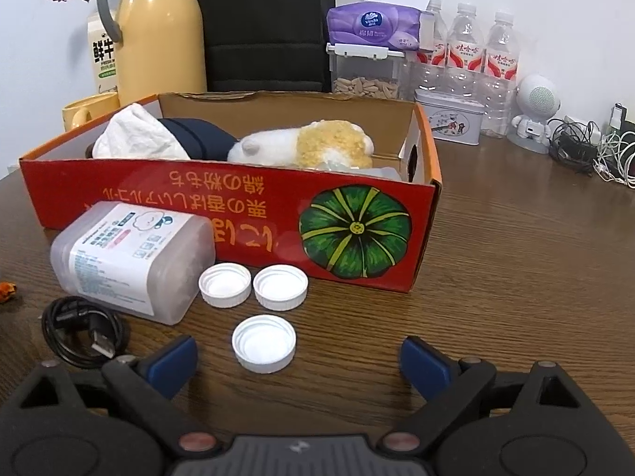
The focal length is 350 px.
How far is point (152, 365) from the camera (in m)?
0.097
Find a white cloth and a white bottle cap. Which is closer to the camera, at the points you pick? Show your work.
White cloth: at (132, 134), depth: about 21.3 cm
White bottle cap: at (265, 341), depth: about 16.1 cm
Comparison: 16.1 < 21.3
Closer to the camera: white bottle cap
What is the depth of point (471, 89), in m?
0.476
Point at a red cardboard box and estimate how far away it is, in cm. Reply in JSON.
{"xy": [342, 227], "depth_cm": 18.1}
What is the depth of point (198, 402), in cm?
14.2
